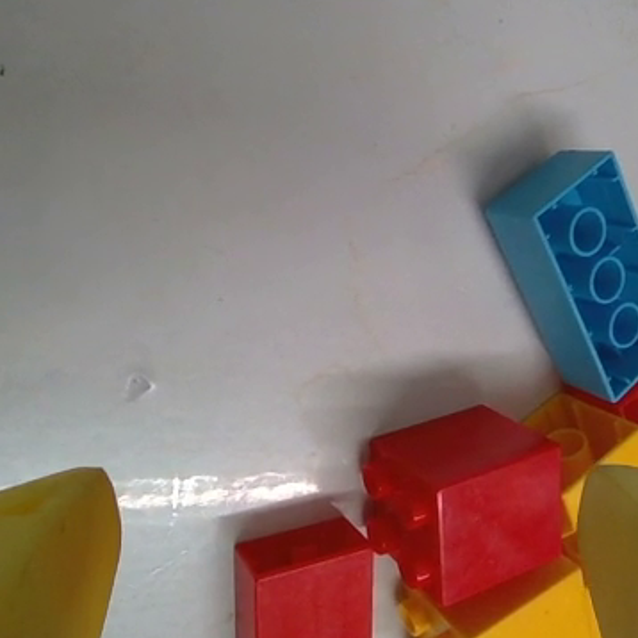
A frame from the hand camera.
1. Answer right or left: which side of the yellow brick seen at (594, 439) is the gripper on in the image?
left
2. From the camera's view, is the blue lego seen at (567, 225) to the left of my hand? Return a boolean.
false
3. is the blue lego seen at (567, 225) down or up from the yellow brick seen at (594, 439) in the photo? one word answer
up
